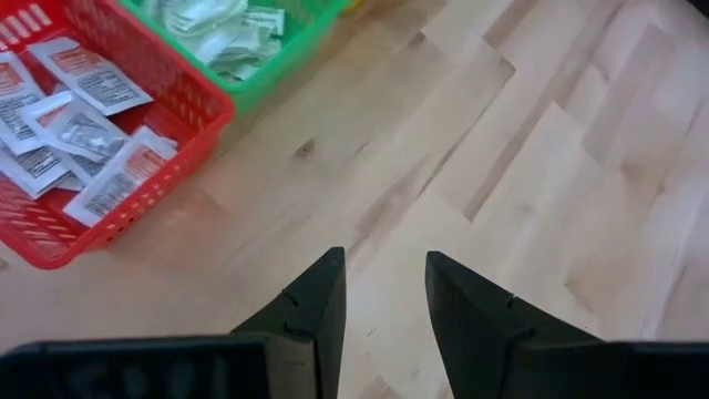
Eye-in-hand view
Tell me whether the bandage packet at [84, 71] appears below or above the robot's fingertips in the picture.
Above
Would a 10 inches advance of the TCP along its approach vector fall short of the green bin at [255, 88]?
No
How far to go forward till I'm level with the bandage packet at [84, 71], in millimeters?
135 millimeters
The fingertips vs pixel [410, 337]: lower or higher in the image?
Higher
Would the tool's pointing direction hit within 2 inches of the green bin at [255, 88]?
No
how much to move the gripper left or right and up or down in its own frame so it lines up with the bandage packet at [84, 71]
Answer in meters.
0.178 meters to the left, 0.057 meters up
